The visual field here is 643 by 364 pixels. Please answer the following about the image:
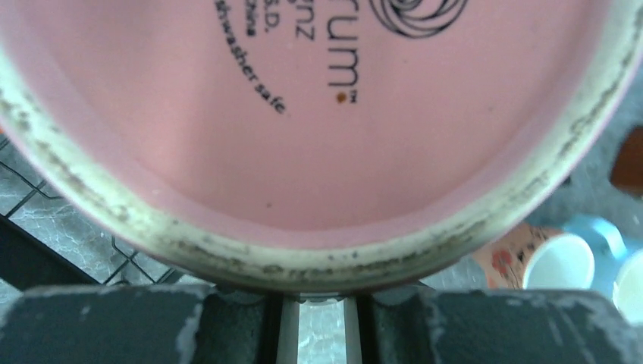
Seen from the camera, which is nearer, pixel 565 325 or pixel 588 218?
pixel 565 325

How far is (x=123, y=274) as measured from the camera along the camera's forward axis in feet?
1.017

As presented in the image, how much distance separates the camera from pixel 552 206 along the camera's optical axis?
0.419 m

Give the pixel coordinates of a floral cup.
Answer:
[546,254]

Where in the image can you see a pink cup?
(318,114)

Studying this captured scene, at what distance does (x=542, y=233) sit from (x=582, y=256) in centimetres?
5.2

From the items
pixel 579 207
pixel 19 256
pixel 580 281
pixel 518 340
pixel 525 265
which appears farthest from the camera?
pixel 579 207

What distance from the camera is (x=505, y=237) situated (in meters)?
0.336

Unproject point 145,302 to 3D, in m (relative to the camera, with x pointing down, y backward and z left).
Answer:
(0.012, -0.034, 0.019)

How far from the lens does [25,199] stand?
26.6cm

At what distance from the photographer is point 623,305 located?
1.052 ft

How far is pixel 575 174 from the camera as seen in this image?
1.374 feet

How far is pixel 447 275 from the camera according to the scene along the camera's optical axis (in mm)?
401

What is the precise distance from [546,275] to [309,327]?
1.278ft

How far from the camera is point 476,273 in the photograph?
0.411 metres

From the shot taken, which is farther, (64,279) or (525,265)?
(525,265)

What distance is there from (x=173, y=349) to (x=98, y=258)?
34.1cm

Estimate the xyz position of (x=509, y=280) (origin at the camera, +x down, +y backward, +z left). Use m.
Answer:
(0.095, -0.314, -0.177)

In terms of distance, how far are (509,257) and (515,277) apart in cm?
2.0
